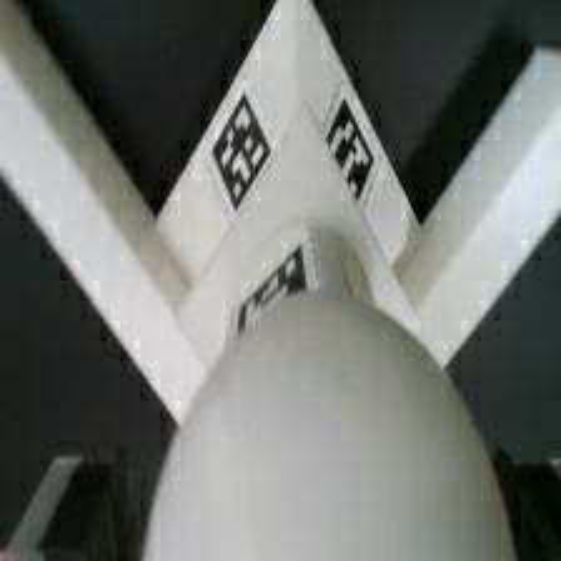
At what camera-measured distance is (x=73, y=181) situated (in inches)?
5.75

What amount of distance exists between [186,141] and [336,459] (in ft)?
0.475

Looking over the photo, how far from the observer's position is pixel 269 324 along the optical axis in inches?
2.54

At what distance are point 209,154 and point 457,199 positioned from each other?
0.110 metres

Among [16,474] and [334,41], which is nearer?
[334,41]

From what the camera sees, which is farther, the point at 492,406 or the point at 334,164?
the point at 492,406

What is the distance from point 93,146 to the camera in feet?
0.539

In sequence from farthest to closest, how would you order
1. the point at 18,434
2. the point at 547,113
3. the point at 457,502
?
the point at 18,434, the point at 547,113, the point at 457,502

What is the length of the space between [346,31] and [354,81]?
0.041ft

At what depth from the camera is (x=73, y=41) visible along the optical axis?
0.546ft

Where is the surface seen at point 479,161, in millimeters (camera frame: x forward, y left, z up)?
(176, -87, 29)

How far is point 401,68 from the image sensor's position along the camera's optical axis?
17.5 centimetres

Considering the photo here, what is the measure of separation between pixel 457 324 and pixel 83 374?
176mm

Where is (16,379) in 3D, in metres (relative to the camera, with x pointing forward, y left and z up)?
(0.197, 0.133, -0.029)

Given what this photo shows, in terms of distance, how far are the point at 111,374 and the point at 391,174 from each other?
0.481 ft

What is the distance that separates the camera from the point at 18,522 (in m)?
0.215

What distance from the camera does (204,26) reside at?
0.168 metres

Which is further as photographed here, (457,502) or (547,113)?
(547,113)

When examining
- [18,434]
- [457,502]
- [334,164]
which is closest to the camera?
[457,502]

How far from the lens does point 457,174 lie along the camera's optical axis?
0.609ft

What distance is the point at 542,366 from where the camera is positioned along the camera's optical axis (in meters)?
0.207

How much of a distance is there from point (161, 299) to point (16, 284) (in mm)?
82

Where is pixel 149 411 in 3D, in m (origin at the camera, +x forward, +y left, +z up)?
(0.204, 0.070, -0.039)
